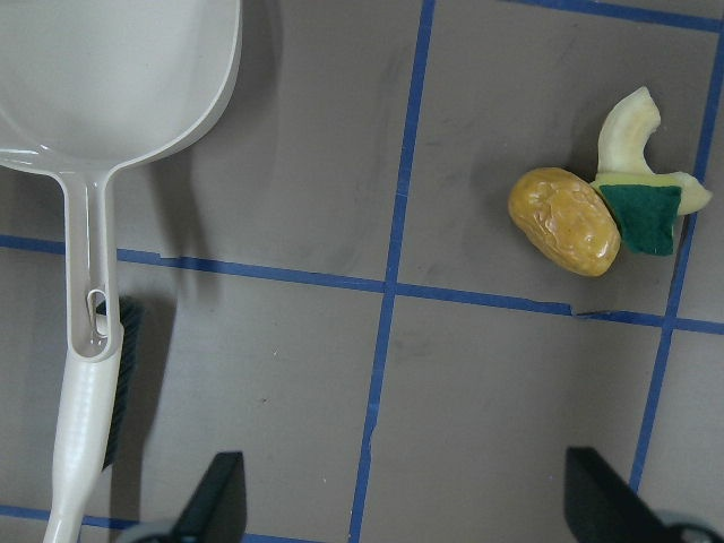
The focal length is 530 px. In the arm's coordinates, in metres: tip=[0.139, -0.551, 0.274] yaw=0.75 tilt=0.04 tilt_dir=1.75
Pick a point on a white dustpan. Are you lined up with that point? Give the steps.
White dustpan: pixel (111, 85)
Where the gripper would land: (374, 319)
Gap right in the picture ≈ -0.203 m
Gap up in the picture ≈ 0.190 m
Picture right, in the arm's axes = (cos(yaw), sin(yaw)) = (cos(0.75), sin(0.75)) = (0.732, 0.682)
Picture up, in the arm's axes = (-sin(yaw), cos(yaw)) = (-0.682, 0.732)
Move = gap right × picture right + gap up × picture up = -0.203 × (0.732, 0.682) + 0.190 × (-0.682, 0.732) = (-0.278, 0.001) m
New position = tip + move = (0.139, -0.551) + (-0.278, 0.001) = (-0.139, -0.550) m
Distance to move = √((-0.278)² + 0.001²) = 0.278 m
Lined up (within 0.02 m)? 0.278 ≥ 0.02, so no
